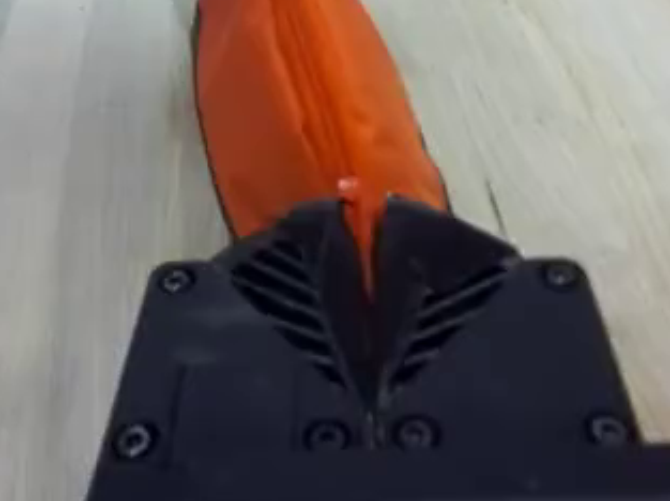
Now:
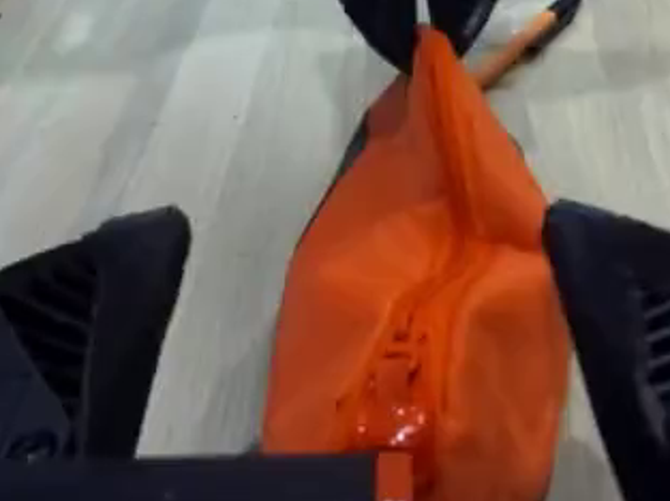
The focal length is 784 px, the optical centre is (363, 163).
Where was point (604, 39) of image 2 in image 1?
out of view
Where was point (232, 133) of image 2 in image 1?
[81, 22]
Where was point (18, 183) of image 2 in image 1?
out of view
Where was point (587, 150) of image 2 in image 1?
out of view
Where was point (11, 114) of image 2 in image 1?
out of view
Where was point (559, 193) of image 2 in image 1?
[375, 23]
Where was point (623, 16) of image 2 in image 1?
out of view
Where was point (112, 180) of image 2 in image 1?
out of view
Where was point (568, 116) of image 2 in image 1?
out of view
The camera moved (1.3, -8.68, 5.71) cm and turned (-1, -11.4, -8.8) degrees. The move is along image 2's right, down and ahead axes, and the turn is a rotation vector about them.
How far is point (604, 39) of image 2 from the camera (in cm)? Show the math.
Match in image 1: out of view, so can't triangulate
Depth by eye: about 42.2 cm
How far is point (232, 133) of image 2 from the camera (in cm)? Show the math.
Match in image 1: (81, 22)
Lens distortion: small
Corrected for the turn = (81, 22) rotated by (1, 11.4, 8.8) degrees = (271, -13)
Parallax in y = -13 - 133 = -146 px
Pixels from centre = -13 - 163 = -176 px
Depth = (focal length * move down - pixels from centre * move ahead) / parallax = (784 * (-8.68) - (-176) * 5.71) / (-146) = (-6805.12 - (-1004.96)) / (-146) = -5800.16 / (-146) = 39.7 cm
